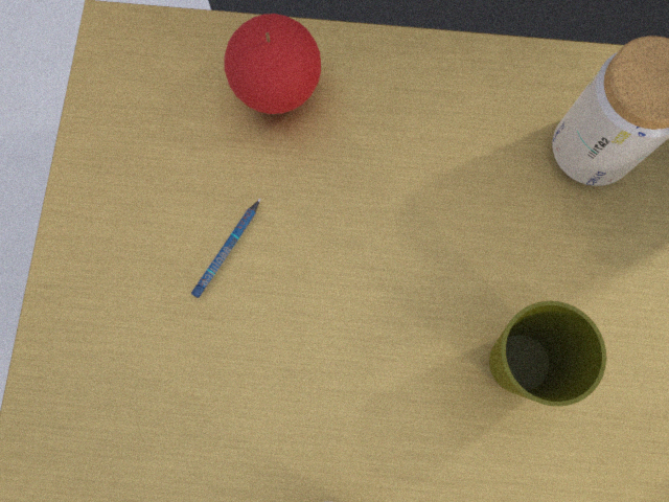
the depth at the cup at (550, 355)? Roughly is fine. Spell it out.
fifty-three centimetres
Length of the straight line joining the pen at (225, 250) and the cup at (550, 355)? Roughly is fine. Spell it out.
twenty-seven centimetres
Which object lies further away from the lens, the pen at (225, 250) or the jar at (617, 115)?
the pen
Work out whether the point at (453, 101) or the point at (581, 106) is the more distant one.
the point at (453, 101)
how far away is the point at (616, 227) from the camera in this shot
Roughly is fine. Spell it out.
fifty-seven centimetres
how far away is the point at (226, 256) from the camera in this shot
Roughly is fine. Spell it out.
fifty-six centimetres
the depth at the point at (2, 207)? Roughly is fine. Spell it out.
one hundred forty-five centimetres
